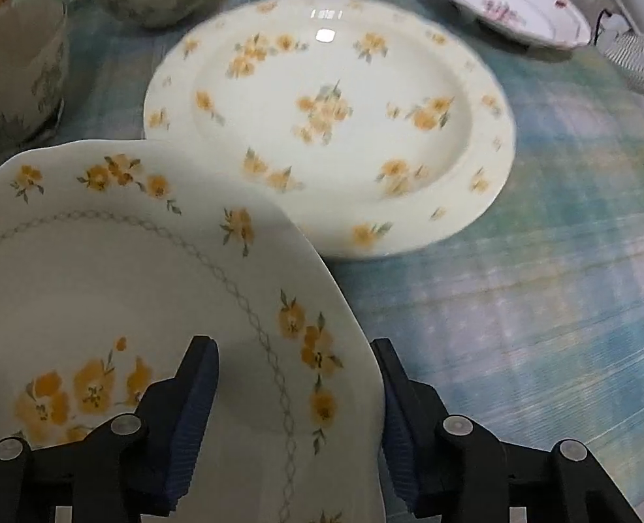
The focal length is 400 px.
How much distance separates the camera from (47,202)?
130mm

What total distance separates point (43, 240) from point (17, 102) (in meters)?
0.101

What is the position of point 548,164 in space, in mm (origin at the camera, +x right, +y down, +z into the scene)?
(152, -62, 232)

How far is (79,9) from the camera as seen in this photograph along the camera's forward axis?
0.967ft

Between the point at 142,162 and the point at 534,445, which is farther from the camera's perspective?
the point at 534,445

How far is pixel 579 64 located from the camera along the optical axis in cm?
29.3

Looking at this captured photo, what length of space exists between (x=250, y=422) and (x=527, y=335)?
14.4 centimetres

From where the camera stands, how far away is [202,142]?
183mm

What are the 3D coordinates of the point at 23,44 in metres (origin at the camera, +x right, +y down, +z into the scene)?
(-0.207, -0.153, 0.194)

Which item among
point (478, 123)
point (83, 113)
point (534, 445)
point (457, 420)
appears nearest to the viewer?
point (457, 420)

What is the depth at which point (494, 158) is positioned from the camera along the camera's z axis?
18.8cm

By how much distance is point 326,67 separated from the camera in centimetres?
24.1

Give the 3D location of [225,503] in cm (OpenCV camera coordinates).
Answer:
(-2.7, 7.2, 10.2)

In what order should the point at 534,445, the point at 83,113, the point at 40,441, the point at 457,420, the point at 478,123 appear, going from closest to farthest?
the point at 457,420, the point at 40,441, the point at 534,445, the point at 478,123, the point at 83,113

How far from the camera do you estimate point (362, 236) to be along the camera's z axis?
0.538 feet

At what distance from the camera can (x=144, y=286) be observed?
130 millimetres

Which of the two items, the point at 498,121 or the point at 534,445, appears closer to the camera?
the point at 534,445

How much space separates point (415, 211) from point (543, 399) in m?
0.113

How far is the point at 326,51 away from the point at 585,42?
0.238 m

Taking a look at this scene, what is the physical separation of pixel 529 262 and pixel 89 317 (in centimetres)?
21.2

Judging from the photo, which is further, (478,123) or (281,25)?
(281,25)

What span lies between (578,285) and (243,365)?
0.188m

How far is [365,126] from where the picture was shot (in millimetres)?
224
